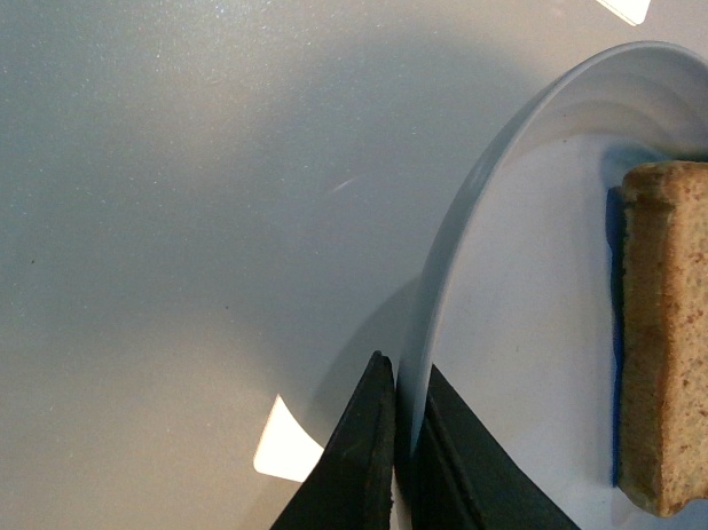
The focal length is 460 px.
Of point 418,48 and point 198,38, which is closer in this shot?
point 198,38

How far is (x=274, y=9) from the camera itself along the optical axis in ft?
0.602

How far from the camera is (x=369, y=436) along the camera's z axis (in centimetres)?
7.3

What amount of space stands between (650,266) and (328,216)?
114mm

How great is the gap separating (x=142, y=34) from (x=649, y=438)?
224 mm

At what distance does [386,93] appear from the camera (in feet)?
0.643

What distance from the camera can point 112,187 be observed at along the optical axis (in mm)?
163

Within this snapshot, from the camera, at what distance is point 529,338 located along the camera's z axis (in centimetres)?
13.2

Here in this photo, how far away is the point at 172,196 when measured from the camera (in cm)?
16.9

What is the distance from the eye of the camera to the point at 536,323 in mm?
134

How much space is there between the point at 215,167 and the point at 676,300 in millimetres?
163

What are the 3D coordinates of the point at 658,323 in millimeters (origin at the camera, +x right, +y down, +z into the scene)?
(95, 18, 141)

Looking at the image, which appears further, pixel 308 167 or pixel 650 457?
pixel 308 167

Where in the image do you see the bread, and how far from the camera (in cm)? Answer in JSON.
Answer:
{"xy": [676, 343], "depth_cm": 13.8}

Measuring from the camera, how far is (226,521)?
0.561 feet

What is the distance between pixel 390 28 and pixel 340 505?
19.5cm

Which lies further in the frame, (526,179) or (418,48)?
(418,48)

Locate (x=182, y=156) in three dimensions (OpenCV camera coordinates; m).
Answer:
(-0.064, -0.041, 0.171)
